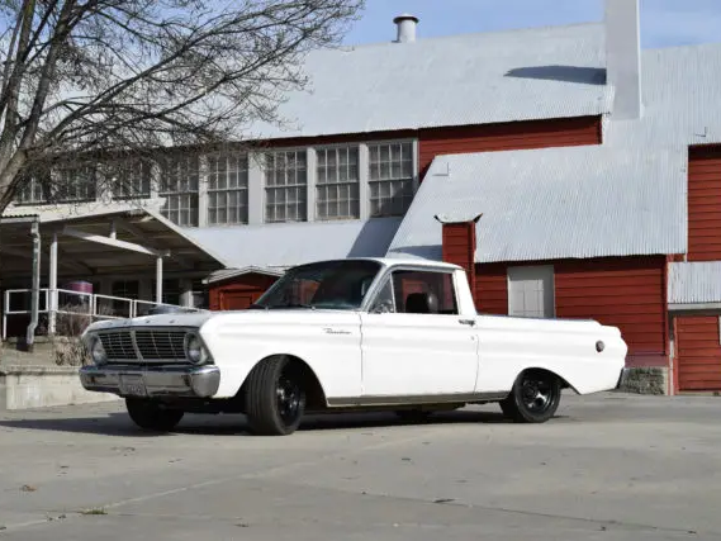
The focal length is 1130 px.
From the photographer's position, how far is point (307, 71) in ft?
106

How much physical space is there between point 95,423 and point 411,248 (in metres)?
14.3

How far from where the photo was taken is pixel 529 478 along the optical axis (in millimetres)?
6932

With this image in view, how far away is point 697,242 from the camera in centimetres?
2683

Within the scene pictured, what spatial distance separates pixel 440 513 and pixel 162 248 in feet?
67.2

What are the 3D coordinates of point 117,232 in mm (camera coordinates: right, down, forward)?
(-5238, -818, 24348)

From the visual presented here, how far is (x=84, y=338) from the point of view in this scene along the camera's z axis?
409 inches

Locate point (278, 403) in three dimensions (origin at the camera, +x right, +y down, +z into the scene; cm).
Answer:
(-69, 112, 951)

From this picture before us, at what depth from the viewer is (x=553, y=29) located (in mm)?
32511

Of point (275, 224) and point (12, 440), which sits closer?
point (12, 440)

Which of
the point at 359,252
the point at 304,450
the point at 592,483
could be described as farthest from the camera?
the point at 359,252

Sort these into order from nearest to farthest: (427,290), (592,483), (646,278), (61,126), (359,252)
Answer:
(592,483), (427,290), (61,126), (646,278), (359,252)

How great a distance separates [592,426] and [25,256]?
16375 mm

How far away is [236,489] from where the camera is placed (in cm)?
642

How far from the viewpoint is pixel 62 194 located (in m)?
17.8

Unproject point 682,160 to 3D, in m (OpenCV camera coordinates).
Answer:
(7.21, -2.47, 25.20)

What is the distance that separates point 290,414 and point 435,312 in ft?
6.17

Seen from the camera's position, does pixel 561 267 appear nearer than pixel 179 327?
No

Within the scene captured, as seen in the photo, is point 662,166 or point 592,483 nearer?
point 592,483

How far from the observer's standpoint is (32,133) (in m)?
16.7

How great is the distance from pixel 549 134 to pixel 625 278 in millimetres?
5424

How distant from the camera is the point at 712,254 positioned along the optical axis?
26.6 m

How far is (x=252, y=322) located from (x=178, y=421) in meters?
1.98
